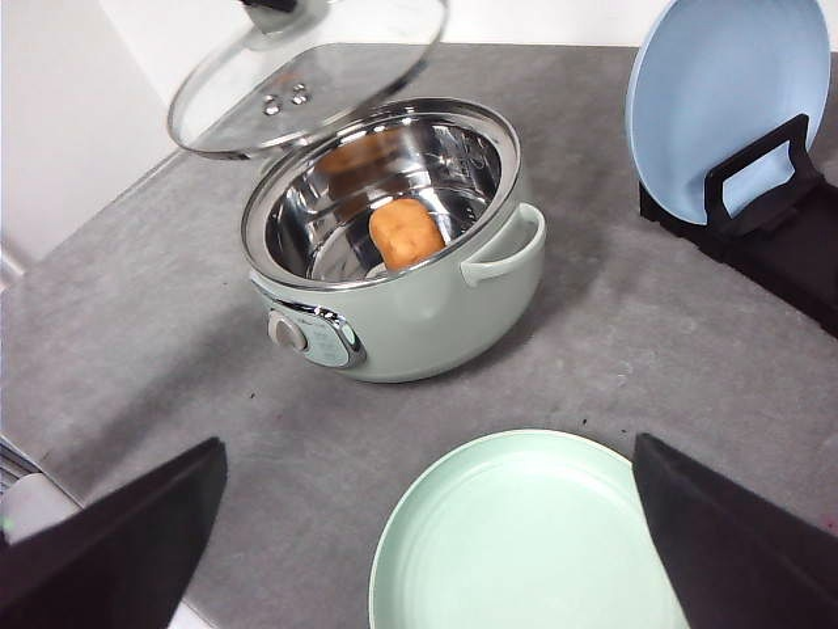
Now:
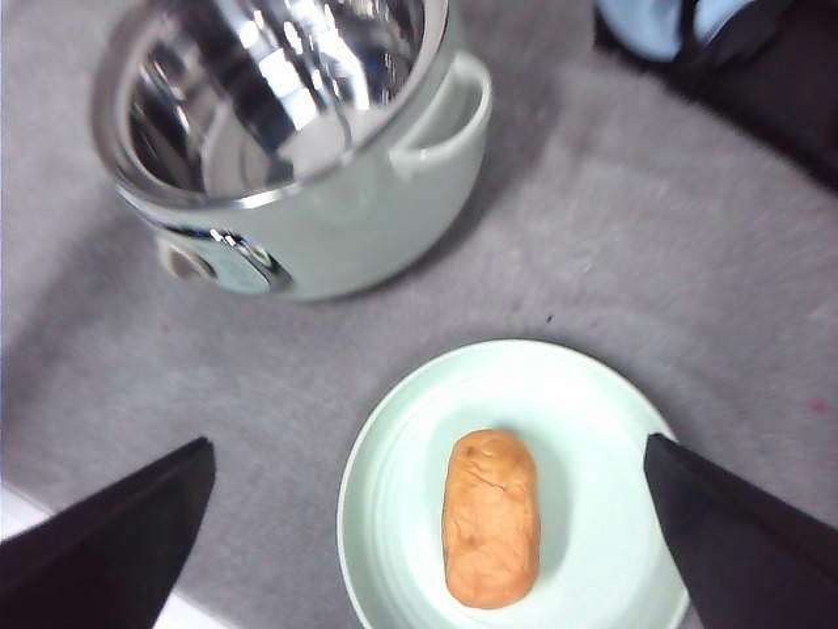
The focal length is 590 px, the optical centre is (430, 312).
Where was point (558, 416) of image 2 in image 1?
[583, 503]
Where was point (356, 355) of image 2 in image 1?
[410, 435]
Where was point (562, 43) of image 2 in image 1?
[614, 210]
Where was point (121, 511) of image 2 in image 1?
on the gripper
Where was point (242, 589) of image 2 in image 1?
out of view
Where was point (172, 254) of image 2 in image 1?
[278, 324]
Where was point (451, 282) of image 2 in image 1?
[500, 383]
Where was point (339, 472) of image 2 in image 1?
[379, 533]
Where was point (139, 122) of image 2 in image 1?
[276, 225]
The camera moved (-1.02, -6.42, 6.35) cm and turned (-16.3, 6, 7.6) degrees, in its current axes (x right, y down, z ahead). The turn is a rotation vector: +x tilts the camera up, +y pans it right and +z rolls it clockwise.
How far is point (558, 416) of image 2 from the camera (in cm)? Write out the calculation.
Same point in image 1: (583, 503)
Lens distortion: small
Without the rotation = (583, 503) rotated by (16.3, -6, -7.6) degrees = (525, 311)
Disparity in y = 311 − 416 = -105 px
Pixels from centre = 311 − 312 = -1 px
Depth = (focal length × move down − pixels from centre × move ahead) / disparity = (590 × (-6.42) − (-1) × 6.35) / (-105) = (-3787.8 − (-6.35)) / (-105) = -3781.45 / (-105) = 36.0 cm
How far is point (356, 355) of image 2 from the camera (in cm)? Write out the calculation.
Same point in image 1: (410, 435)
Lens distortion: small
Without the rotation = (410, 435) rotated by (16.3, -6, -7.6) degrees = (354, 272)
Disparity in y = 272 − 355 = -83 px
Pixels from centre = 272 − 312 = -40 px
Depth = (focal length × move down − pixels from centre × move ahead) / disparity = (590 × (-6.42) − (-40) × 6.35) / (-83) = (-3787.8 − (-254)) / (-83) = -3533.8 / (-83) = 42.6 cm
